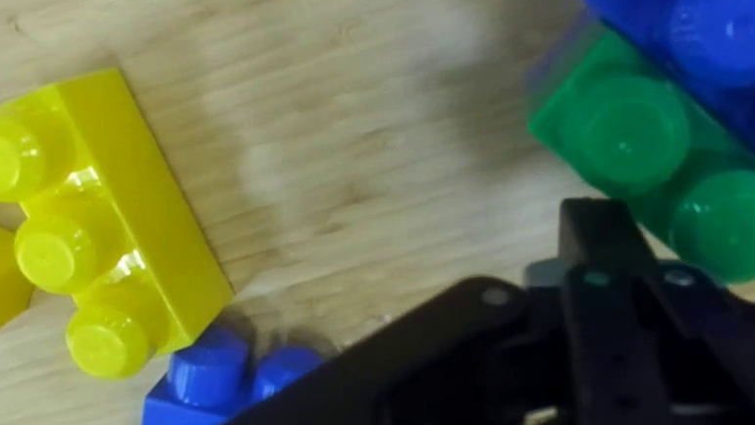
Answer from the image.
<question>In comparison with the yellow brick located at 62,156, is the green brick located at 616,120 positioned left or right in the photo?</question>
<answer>right</answer>
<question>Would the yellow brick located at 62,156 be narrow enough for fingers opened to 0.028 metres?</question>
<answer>No</answer>
